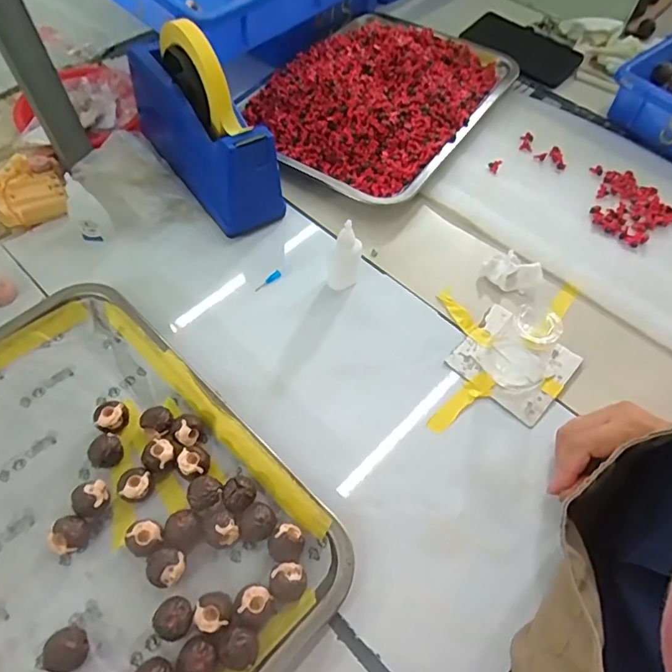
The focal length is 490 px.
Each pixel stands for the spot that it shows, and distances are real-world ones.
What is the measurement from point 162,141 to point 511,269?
1.331 feet

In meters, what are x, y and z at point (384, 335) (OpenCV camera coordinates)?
(0.045, -0.001, 0.457)

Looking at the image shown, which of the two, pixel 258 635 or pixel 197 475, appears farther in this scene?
pixel 197 475

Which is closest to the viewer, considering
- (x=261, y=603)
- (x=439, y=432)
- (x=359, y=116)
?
(x=261, y=603)

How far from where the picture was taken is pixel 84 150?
506mm

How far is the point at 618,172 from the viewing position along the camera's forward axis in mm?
575

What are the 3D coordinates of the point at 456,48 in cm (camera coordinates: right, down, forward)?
(16.2, -38.8, 65.9)

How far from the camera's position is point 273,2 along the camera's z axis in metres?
0.546

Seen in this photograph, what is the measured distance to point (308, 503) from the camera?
353mm

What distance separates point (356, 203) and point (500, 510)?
0.329 metres

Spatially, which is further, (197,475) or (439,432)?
(439,432)

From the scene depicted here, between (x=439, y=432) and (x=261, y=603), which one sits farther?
(x=439, y=432)

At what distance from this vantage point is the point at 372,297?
18.78 inches

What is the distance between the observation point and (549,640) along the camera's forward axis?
277 millimetres

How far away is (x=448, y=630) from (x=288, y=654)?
4.33 inches

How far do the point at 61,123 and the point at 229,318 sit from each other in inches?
10.21

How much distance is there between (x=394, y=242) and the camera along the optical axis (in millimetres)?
511

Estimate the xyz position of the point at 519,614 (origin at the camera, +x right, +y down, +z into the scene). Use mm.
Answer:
(127, 193, 339)

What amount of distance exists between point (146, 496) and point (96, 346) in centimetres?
15.0

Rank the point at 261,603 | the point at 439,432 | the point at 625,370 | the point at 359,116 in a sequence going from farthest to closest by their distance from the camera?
1. the point at 359,116
2. the point at 625,370
3. the point at 439,432
4. the point at 261,603

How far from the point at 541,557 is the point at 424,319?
0.718 ft

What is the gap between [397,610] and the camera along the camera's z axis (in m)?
0.339

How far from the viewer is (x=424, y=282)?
48.8 cm
